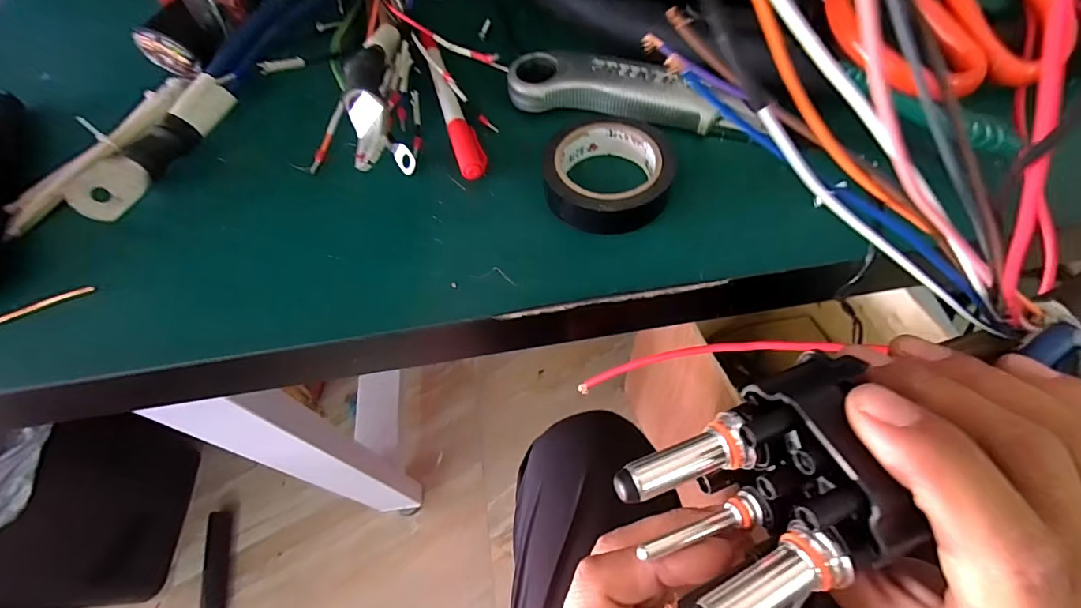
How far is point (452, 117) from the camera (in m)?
0.28
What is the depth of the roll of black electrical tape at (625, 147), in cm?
24.6
